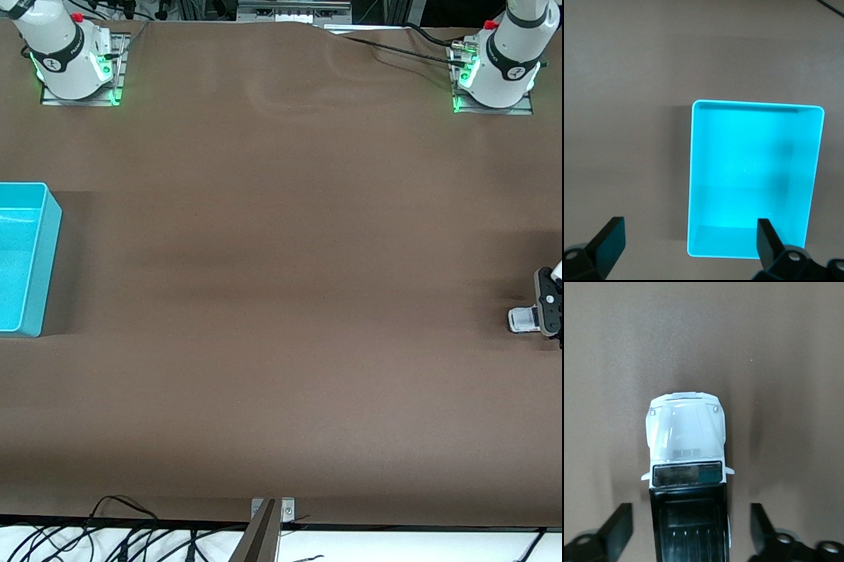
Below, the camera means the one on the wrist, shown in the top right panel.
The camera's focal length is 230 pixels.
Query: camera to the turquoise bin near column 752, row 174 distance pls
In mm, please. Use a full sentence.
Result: The turquoise bin near column 752, row 174 appears at a camera distance of 518mm.
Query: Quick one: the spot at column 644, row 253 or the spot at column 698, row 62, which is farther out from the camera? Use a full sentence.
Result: Of the spot at column 698, row 62 and the spot at column 644, row 253, the one with the larger depth is the spot at column 644, row 253.
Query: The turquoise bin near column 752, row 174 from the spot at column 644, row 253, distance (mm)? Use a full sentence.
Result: The turquoise bin near column 752, row 174 and the spot at column 644, row 253 sit about 329mm from each other.
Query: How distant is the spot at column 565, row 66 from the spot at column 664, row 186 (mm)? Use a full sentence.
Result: The spot at column 565, row 66 lies at a distance from the spot at column 664, row 186 of about 336mm.
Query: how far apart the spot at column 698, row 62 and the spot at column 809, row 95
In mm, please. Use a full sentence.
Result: The real-world distance between the spot at column 698, row 62 and the spot at column 809, row 95 is approximately 250mm.
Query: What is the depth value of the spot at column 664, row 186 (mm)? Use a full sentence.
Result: The z-distance from the camera to the spot at column 664, row 186 is 523mm.
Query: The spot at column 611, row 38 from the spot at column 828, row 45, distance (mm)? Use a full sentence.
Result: The vector from the spot at column 611, row 38 to the spot at column 828, row 45 has a length of 453mm.
